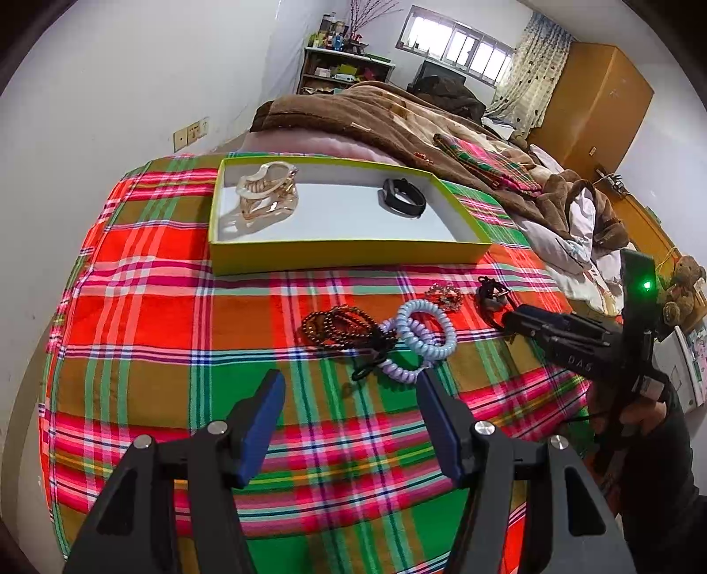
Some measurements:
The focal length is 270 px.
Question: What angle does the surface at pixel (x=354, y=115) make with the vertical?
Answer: 76°

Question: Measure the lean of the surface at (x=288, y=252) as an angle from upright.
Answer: 1°

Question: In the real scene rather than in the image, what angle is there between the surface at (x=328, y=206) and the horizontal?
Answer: 1°

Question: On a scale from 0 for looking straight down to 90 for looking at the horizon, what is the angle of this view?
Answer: 43°

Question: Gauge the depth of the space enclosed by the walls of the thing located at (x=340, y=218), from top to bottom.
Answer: 30 mm

